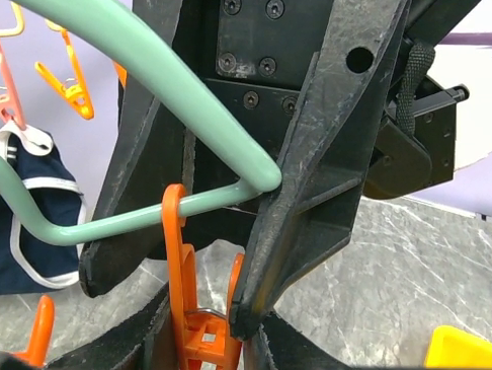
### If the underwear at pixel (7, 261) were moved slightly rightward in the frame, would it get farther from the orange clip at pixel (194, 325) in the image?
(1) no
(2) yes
(1)

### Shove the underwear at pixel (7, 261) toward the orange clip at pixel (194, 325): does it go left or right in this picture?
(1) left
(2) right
(2)

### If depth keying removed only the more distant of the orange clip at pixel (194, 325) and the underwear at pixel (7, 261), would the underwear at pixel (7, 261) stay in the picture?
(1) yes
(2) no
(2)

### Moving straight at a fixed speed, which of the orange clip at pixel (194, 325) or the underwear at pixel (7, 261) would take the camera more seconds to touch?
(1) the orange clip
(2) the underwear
(2)

